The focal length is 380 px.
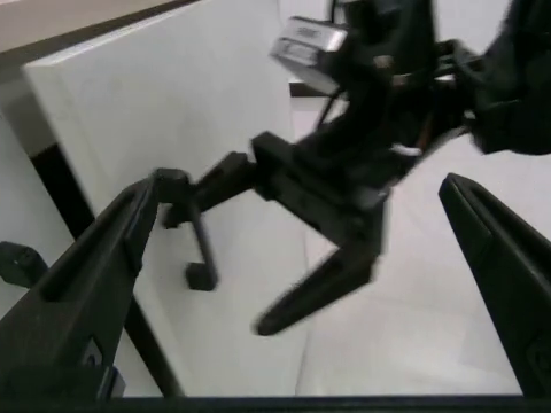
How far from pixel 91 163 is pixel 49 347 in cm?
15.7

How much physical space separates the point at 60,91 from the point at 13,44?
0.141 feet

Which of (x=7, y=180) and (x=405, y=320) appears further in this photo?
(x=405, y=320)

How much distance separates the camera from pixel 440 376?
775 millimetres

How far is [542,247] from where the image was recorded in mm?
93

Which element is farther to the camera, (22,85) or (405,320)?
(405,320)

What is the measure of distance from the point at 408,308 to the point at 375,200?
0.780 meters

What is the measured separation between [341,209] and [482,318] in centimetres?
82.0

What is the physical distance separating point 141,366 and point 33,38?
0.839 ft

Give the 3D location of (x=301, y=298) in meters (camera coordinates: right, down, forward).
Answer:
(0.014, 0.051, 0.207)

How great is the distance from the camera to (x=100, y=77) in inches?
8.04

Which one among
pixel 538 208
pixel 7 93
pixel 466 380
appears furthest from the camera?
pixel 538 208

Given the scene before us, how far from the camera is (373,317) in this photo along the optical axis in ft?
2.956

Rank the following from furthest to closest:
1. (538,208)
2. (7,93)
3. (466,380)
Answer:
(538,208) → (466,380) → (7,93)

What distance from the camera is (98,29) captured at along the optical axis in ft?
0.824

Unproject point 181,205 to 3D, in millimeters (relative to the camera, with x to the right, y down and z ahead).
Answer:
(-63, 0, 250)

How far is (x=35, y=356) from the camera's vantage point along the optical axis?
0.226ft

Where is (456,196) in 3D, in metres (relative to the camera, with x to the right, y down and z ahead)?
(0.059, -0.003, 0.122)

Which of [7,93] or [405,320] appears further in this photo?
[405,320]

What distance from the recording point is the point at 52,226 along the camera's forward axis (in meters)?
0.232

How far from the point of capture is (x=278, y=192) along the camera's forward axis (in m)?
0.268

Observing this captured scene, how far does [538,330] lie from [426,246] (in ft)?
3.374

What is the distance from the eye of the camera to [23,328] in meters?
0.074
